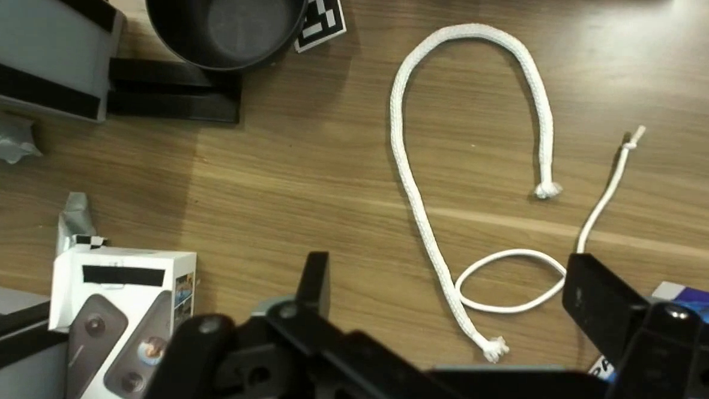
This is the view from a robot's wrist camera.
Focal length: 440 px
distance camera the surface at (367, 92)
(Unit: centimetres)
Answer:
52.3 centimetres
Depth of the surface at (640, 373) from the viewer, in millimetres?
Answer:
84 millimetres
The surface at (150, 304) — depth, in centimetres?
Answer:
48.1 centimetres
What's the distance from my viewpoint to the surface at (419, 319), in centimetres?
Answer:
51.9 centimetres
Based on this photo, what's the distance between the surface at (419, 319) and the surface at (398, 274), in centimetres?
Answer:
5.9 centimetres
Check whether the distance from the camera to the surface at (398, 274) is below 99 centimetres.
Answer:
yes
